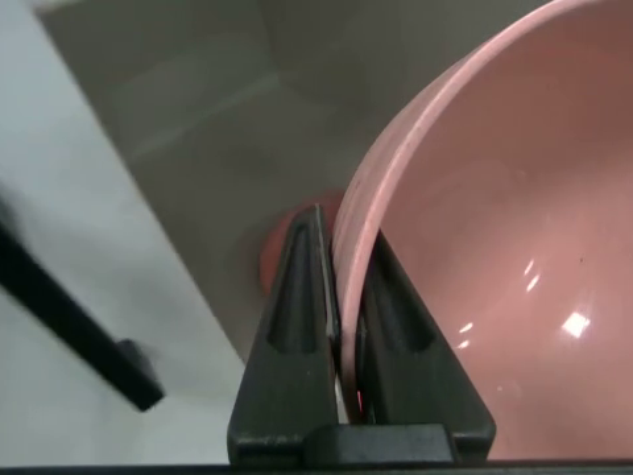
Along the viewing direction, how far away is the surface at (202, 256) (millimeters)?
453 mm.

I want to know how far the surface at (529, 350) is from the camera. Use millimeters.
172 mm.

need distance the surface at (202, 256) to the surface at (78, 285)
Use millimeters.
292 mm.

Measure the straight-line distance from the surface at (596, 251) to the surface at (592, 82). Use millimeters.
70 mm.

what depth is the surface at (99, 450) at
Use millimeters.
208 mm.

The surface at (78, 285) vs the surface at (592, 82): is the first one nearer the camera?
No.

